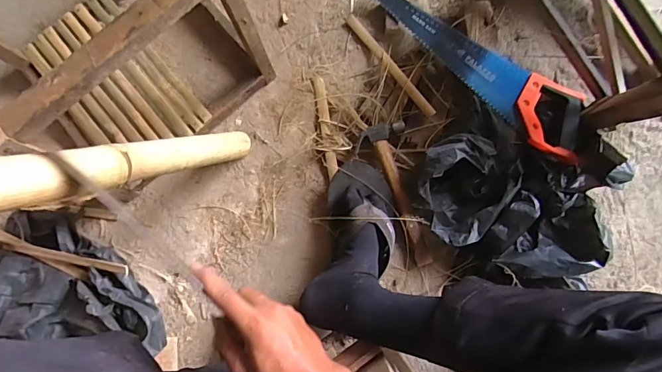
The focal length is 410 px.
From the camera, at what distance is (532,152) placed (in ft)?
2.128

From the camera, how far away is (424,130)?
701 millimetres

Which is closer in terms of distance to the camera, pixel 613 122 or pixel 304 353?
pixel 304 353

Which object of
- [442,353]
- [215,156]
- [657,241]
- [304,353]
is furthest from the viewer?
[657,241]

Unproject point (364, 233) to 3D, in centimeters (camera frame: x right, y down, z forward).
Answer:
(5.1, 7.2, 60.6)

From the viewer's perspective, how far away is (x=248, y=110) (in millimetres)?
707

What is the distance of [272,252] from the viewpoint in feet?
2.295

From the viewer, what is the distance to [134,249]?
0.679 m

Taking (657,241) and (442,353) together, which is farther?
(657,241)

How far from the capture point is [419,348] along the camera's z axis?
503 millimetres

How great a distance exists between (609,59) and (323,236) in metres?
0.534

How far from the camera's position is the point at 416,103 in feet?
2.295

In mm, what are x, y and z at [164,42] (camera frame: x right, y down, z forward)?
(-290, -251, 734)

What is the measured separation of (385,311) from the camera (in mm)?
542

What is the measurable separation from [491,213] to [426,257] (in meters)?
0.128

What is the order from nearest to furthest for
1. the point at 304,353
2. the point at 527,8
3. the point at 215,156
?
1. the point at 304,353
2. the point at 215,156
3. the point at 527,8

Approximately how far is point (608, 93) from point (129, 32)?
0.705 metres

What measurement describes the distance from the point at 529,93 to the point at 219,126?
1.712 ft

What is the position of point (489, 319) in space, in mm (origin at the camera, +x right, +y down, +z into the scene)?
(180, 152, 450)

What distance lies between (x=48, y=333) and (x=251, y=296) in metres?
0.397

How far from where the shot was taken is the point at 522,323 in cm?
43.0

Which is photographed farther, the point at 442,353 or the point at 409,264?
the point at 409,264

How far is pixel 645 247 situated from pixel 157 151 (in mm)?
773
